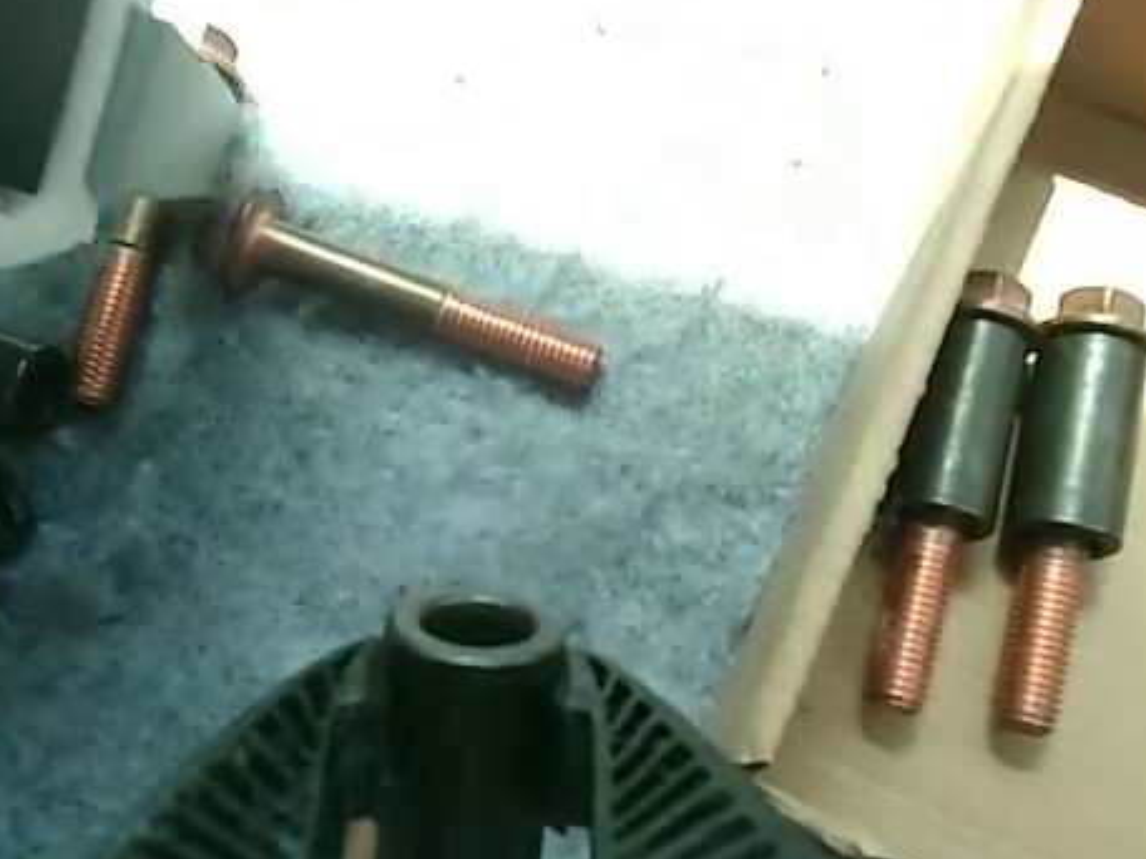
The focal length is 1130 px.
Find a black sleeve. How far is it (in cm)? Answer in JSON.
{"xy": [463, 779], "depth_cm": 11.2}
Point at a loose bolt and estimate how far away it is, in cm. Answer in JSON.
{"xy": [403, 297], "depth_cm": 20.0}
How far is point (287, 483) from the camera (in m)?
0.199
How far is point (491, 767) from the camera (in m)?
0.112
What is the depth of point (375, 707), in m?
0.113
